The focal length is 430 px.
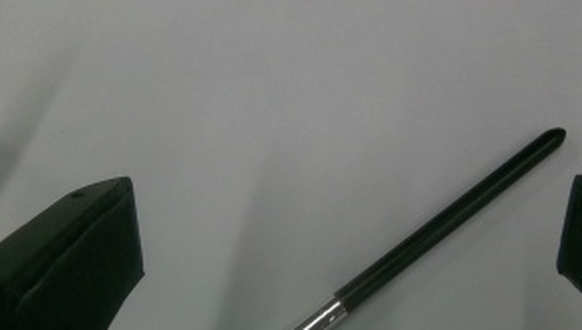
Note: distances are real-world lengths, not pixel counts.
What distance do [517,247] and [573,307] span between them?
2.5 cm

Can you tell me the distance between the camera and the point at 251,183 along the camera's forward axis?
0.527 ft

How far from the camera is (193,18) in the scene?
0.629ft

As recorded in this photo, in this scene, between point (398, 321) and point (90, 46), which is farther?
point (90, 46)

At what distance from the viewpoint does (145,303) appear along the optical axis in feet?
0.48

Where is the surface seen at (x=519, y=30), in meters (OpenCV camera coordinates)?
(0.100, -0.058, 0.183)

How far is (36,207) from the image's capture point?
0.526 feet

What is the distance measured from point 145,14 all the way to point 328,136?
0.330 ft

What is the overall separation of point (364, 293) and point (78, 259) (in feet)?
0.31

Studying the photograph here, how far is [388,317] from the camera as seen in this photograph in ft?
0.46

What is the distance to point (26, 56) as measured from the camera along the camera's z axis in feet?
0.62

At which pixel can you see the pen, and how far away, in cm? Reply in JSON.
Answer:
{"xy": [402, 257], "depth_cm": 14.3}

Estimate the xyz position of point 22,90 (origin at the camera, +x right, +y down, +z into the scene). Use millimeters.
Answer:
(-111, -31, 181)

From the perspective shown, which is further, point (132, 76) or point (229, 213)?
point (132, 76)

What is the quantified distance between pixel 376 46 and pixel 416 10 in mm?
27

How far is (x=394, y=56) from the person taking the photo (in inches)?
7.09

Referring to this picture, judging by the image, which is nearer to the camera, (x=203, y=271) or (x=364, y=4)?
(x=203, y=271)

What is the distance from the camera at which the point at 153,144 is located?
0.17 meters
